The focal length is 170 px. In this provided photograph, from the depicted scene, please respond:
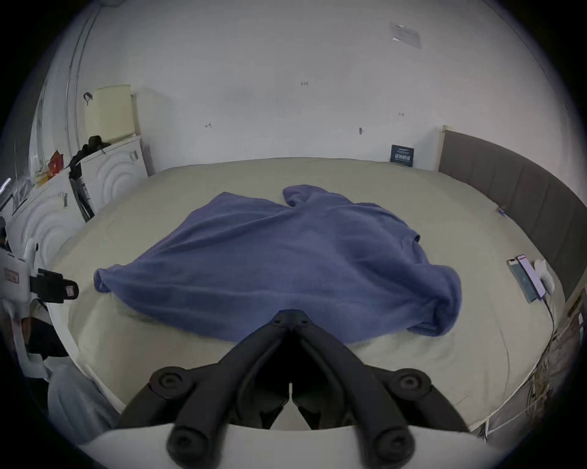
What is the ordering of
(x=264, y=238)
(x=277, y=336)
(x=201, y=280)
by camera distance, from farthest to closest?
(x=264, y=238) > (x=201, y=280) > (x=277, y=336)

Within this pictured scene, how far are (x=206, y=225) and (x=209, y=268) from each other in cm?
11.6

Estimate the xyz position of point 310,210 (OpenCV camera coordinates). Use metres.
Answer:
(0.034, -0.048, 0.344)

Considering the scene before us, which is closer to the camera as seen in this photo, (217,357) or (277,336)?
(277,336)

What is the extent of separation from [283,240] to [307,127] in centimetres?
91.5

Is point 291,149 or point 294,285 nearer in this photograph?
point 294,285

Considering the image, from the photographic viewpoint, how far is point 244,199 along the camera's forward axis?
1.307ft

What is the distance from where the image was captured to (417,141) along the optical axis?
0.85 m

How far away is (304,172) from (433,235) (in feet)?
1.66

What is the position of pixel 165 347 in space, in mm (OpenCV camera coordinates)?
(-152, 134, 140)

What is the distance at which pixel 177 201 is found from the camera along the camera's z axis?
48.4cm

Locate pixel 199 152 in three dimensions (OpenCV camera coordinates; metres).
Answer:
(-0.671, -0.584, 1.030)

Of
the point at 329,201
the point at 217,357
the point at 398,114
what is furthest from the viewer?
the point at 398,114

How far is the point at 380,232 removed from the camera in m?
0.26

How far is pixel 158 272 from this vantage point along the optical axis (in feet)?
0.71

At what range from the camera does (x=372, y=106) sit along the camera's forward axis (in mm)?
788

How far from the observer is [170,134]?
0.94 m

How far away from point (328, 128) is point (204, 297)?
1.06 meters

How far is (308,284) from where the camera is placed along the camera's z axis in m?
0.21

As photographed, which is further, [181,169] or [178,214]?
[181,169]

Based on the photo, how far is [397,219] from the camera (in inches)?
11.82

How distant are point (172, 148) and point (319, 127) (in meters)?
1.08

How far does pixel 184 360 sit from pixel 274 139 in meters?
1.11
